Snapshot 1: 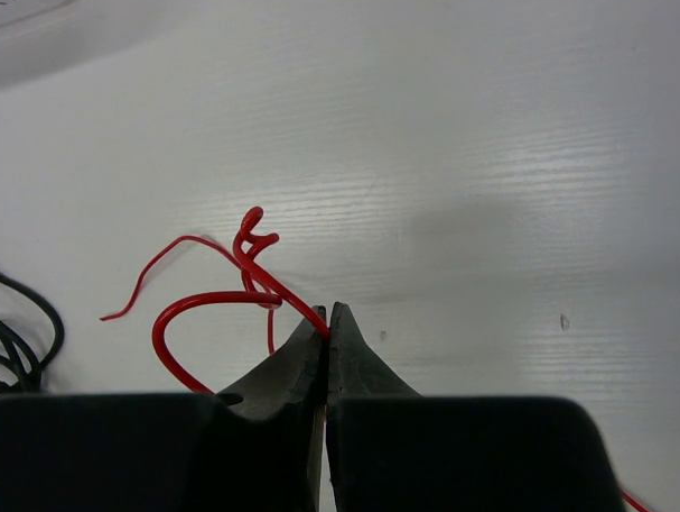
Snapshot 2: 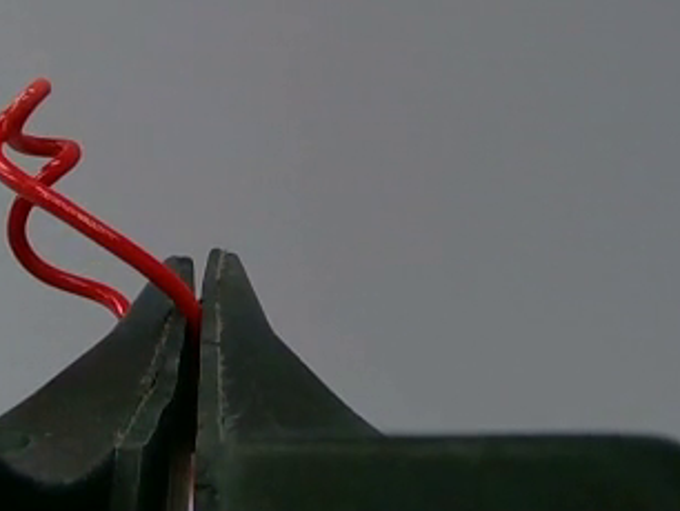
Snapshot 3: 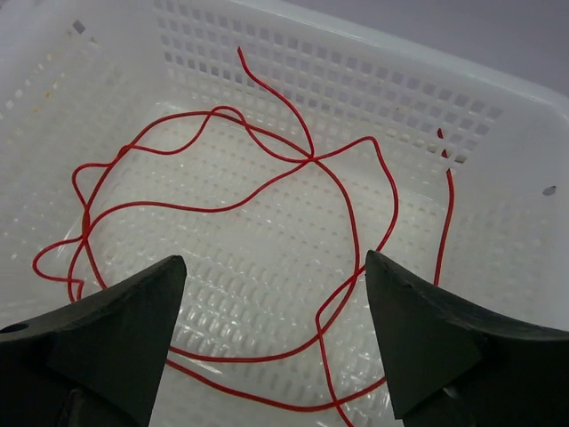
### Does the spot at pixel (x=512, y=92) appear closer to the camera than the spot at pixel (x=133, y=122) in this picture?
yes

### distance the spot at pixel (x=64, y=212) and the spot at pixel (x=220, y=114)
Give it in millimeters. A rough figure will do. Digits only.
148

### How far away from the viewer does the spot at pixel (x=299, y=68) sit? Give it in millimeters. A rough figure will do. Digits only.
252

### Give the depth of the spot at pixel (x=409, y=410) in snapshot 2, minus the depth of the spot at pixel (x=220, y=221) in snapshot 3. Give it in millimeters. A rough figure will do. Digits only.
120

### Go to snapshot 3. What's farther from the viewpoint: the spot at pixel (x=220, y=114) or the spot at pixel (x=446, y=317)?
spot at pixel (x=220, y=114)

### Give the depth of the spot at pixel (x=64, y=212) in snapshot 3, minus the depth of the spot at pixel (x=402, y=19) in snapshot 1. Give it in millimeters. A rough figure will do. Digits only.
44

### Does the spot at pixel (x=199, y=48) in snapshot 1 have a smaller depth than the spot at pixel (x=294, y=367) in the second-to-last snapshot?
no

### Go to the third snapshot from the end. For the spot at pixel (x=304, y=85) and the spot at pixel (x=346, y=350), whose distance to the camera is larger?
spot at pixel (x=304, y=85)

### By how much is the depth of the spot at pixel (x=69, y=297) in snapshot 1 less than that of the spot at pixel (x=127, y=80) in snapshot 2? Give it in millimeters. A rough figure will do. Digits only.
79

